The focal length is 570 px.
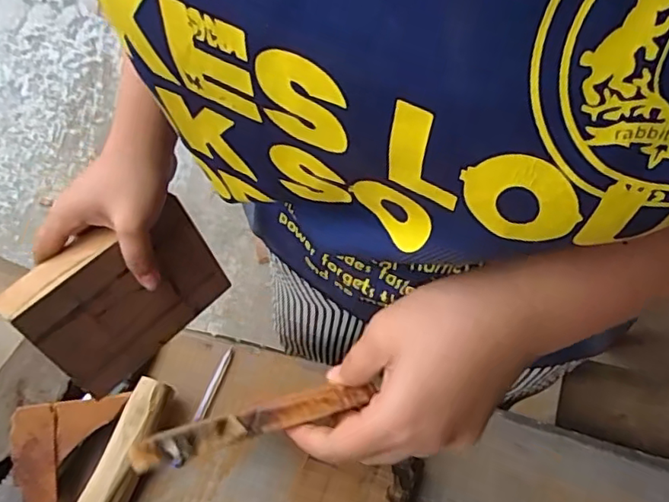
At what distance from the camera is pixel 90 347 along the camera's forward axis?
1.508 feet

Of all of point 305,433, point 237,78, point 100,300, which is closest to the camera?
point 237,78

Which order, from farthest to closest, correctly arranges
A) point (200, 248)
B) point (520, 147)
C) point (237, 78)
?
point (200, 248), point (237, 78), point (520, 147)

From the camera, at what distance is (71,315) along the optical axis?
44.1 centimetres

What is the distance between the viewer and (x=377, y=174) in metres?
0.214

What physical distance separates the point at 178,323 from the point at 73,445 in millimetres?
177

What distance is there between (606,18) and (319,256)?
25.5cm

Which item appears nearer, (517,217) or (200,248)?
(517,217)

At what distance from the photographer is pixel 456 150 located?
17.9cm

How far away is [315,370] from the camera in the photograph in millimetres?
613

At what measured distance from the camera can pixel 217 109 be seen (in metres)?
0.239

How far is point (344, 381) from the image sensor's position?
307mm

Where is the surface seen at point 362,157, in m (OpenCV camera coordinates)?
(0.011, -0.032, 0.209)

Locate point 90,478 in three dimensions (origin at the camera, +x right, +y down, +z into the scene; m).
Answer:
(-0.231, 0.221, 0.542)

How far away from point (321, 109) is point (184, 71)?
0.061m

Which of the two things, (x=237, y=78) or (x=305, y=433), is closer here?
(x=237, y=78)

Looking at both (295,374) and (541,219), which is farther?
(295,374)

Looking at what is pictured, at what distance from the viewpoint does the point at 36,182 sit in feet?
5.385

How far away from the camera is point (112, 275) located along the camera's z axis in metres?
0.460

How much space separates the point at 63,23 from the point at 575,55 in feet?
6.971

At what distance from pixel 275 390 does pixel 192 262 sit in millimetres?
183

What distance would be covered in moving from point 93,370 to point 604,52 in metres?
0.445

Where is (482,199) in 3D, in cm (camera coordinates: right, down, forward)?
(5.0, -1.6, 18.8)
